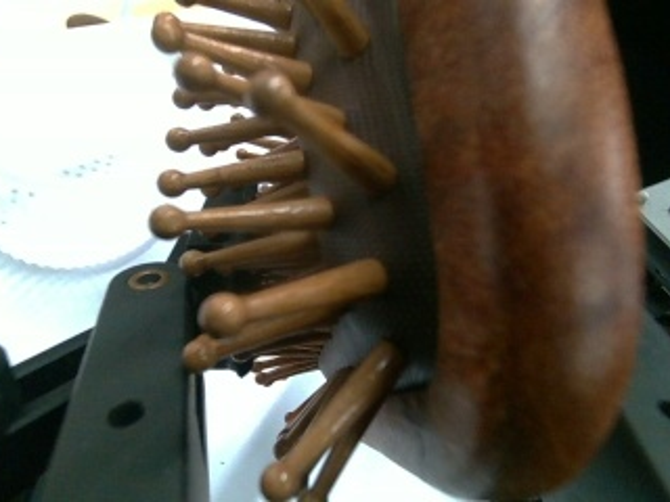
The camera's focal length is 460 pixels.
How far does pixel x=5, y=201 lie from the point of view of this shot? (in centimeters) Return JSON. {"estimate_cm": 26.5}
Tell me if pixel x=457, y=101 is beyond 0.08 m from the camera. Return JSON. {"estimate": false}
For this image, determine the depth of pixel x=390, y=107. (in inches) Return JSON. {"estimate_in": 2.6}
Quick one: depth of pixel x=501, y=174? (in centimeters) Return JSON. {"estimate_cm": 4.8}
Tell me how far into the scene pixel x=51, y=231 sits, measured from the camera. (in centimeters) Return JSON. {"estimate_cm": 26.8}
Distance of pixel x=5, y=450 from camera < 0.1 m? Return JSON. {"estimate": true}
